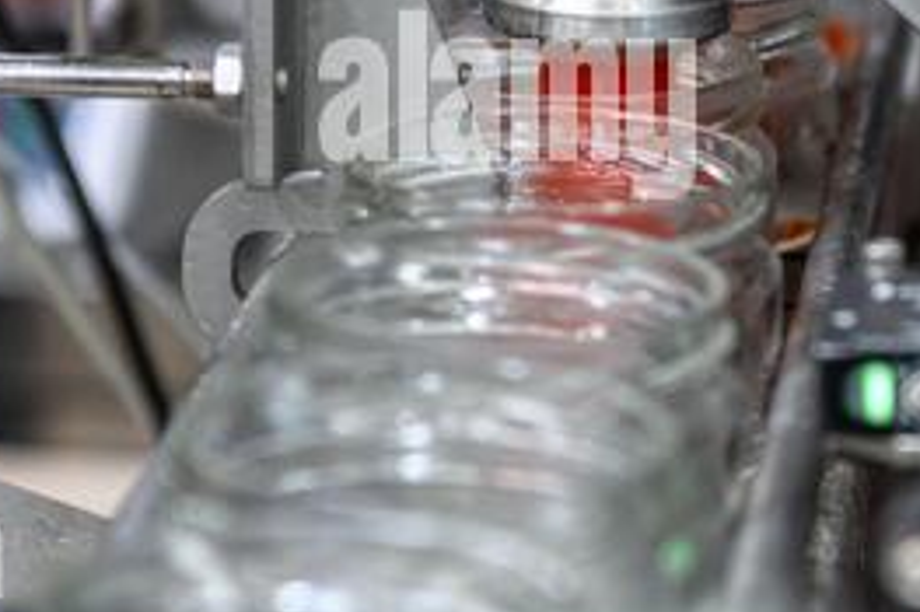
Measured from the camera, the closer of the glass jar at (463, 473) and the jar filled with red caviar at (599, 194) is the glass jar.
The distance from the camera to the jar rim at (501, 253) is 0.886 m.
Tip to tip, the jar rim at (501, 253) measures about 0.080 m.
